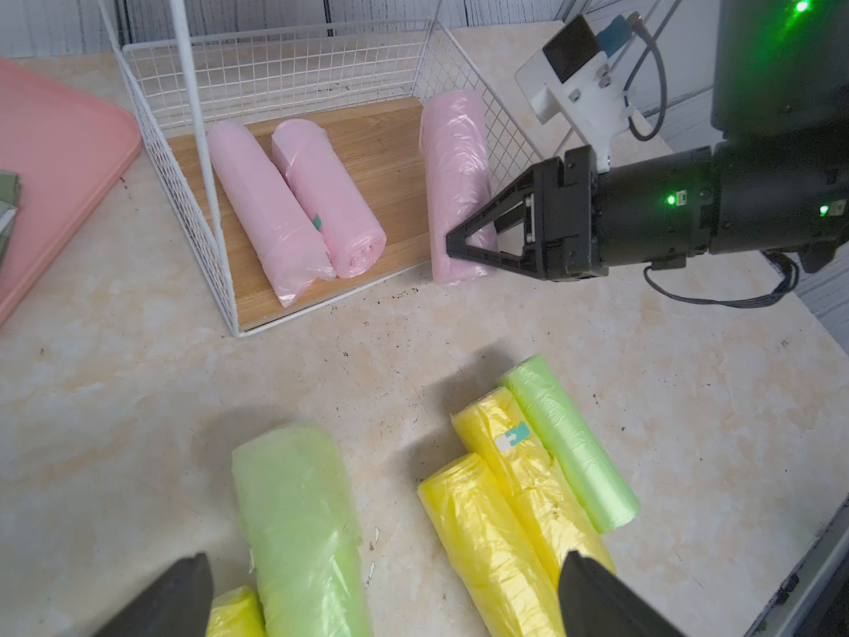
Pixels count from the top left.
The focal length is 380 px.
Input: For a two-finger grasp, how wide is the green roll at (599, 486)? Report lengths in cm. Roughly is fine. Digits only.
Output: 3
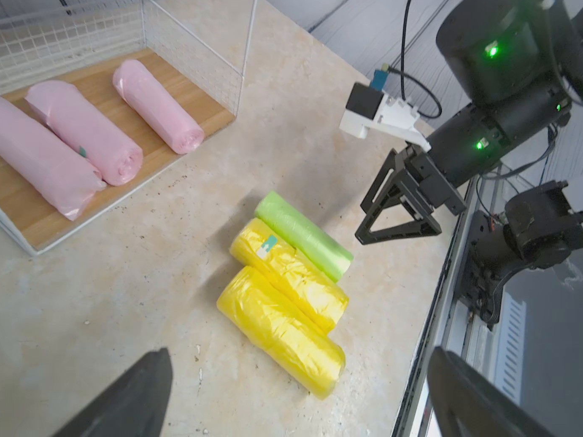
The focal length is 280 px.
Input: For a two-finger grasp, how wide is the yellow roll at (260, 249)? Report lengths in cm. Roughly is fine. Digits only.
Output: 4
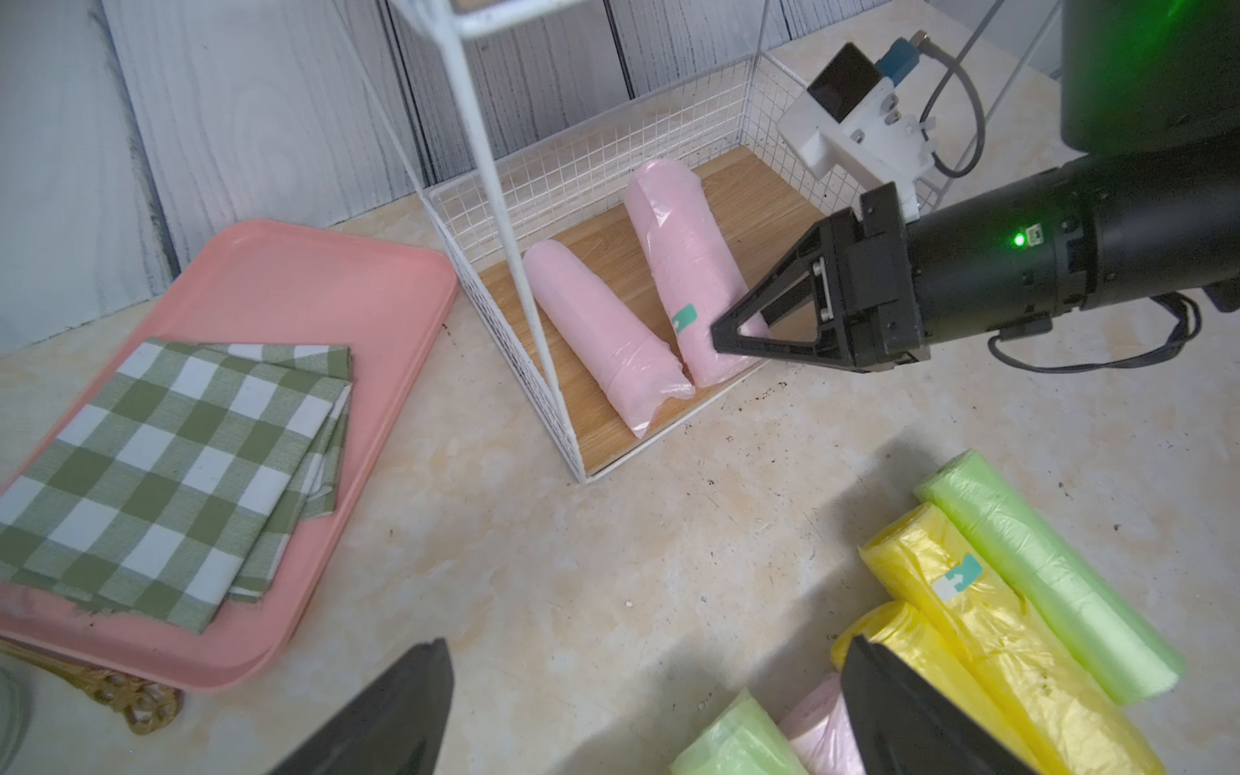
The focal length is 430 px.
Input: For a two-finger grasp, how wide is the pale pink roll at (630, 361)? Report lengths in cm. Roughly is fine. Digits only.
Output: 4
